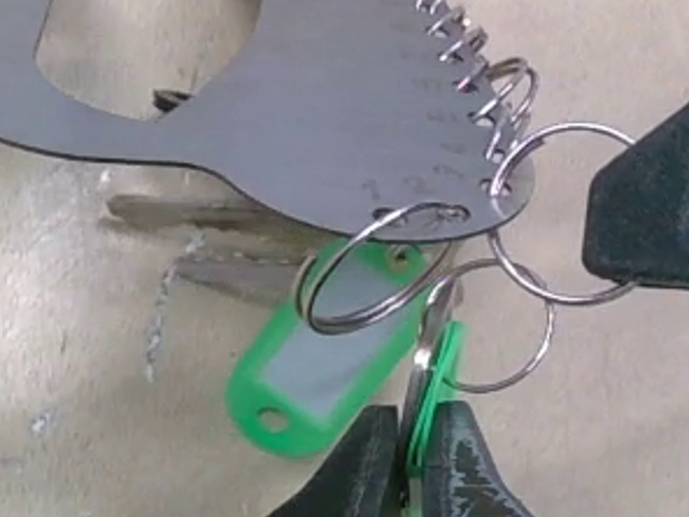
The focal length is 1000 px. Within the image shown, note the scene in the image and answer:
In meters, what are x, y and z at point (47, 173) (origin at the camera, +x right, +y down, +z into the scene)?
(-0.053, -0.015, 0.189)

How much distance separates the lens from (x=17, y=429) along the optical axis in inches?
6.77

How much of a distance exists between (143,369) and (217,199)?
3.5 cm

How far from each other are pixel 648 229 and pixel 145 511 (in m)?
0.104

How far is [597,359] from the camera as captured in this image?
218mm

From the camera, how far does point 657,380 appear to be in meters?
0.222

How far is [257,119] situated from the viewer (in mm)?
140

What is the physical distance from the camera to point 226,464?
7.16 inches

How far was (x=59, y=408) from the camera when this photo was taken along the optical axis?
17.5 centimetres

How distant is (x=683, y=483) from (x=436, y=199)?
11.9 centimetres

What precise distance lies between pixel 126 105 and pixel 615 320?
0.115 metres

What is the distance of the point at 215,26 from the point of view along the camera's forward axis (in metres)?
0.212

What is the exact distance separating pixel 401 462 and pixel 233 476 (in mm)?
69

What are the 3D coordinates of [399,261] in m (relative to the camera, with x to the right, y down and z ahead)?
(0.007, 0.000, 0.129)

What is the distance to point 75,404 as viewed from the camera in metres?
0.177

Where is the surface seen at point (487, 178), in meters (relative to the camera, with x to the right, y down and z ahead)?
(0.020, -0.011, 0.135)

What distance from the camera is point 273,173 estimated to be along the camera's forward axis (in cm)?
13.4
